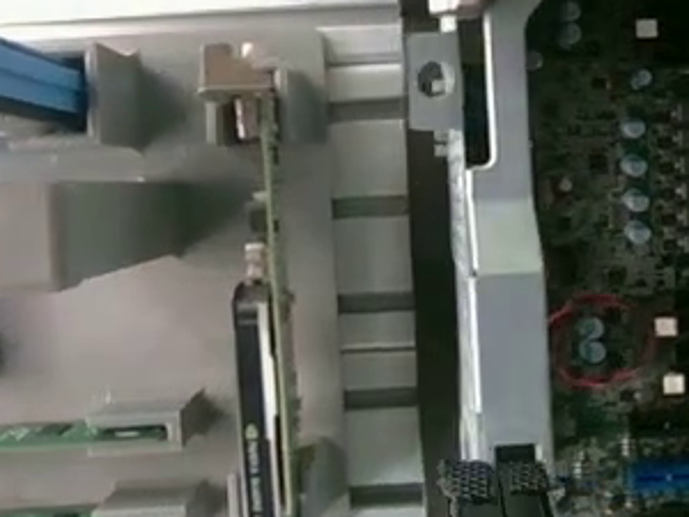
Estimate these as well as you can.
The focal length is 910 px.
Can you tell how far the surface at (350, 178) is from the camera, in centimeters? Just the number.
37.8
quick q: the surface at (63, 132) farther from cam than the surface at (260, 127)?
yep
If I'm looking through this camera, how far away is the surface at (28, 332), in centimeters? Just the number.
38.6
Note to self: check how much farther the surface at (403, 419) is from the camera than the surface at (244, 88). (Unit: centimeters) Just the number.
13.0
